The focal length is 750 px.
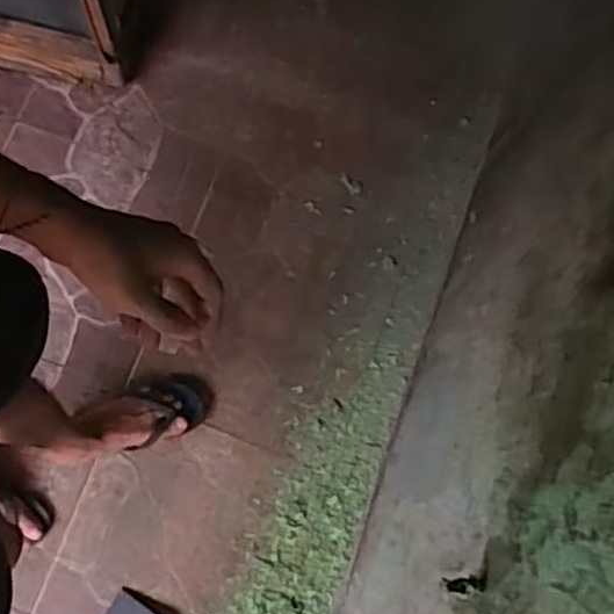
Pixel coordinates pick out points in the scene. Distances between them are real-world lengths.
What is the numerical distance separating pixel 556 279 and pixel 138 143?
0.87m

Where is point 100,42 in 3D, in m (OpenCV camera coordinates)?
(-0.343, -0.440, 1.207)

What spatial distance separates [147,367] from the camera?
53.25 inches

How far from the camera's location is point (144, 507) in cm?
132.2

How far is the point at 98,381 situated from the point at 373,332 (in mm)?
508

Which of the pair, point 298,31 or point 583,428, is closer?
point 583,428

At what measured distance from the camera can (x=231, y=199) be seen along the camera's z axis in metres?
1.43

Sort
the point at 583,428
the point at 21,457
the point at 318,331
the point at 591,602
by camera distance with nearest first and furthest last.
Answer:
1. the point at 591,602
2. the point at 583,428
3. the point at 21,457
4. the point at 318,331

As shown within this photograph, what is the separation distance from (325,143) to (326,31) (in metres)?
0.26

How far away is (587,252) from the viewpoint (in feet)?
2.47

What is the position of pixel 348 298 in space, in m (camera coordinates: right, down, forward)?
(0.077, -0.016, 1.413)

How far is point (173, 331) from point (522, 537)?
1.226ft

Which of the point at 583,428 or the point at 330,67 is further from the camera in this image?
the point at 330,67

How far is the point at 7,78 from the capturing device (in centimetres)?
140.8

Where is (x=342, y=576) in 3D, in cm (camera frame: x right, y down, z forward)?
(5.9, 45.3, 131.3)

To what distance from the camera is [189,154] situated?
4.669 ft

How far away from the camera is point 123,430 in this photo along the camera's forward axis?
1.27 m

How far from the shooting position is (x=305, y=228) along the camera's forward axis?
56.22 inches

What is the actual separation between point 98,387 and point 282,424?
34.0 centimetres

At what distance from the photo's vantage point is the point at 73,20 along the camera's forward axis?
1177 millimetres

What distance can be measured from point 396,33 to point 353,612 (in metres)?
1.09

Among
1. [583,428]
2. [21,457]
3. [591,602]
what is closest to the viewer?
[591,602]
